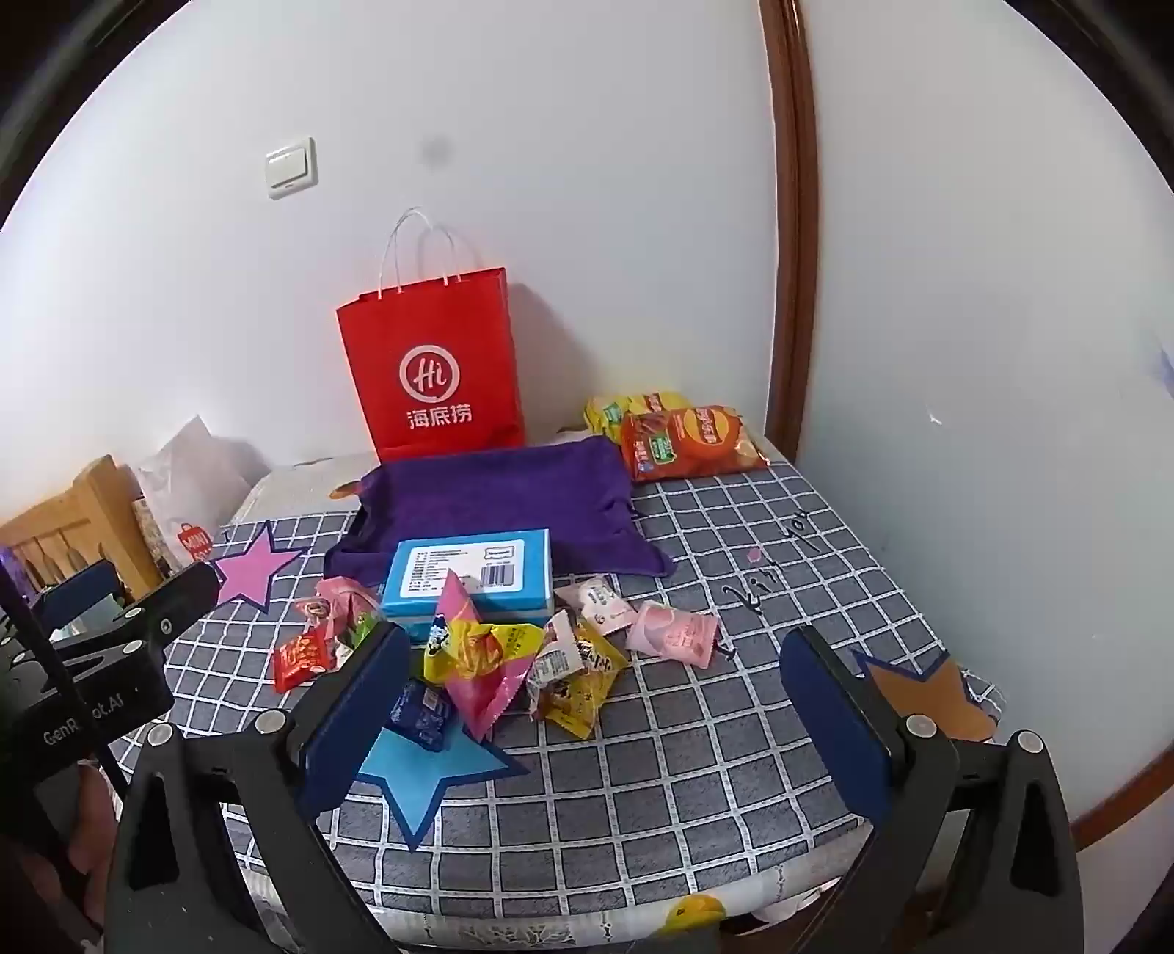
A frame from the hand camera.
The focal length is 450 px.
If a list named the red paper bag at (430, 349) as the compact one and the pink packet at (662, 630) as the bulky one, would the list contain an error? yes
If someone pokes the left side of the blue star from the camera's perspective, does it slide closer or farther with respect to the pink packet at (662, 630)? closer
Suppose a caption reads 'the pink packet at (662, 630) appears on the right side of the blue star'. Is the caption correct? yes
